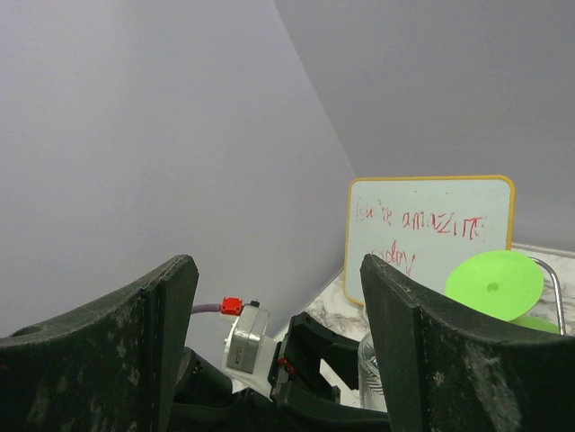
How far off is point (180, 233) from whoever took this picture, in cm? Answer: roughly 73.2cm
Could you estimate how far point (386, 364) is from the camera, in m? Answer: roughly 0.110m
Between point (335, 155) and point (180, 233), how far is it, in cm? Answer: roughly 46.4cm
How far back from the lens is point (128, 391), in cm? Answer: roughly 8.8cm
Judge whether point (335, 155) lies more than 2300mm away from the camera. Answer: no
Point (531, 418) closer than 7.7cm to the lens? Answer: yes
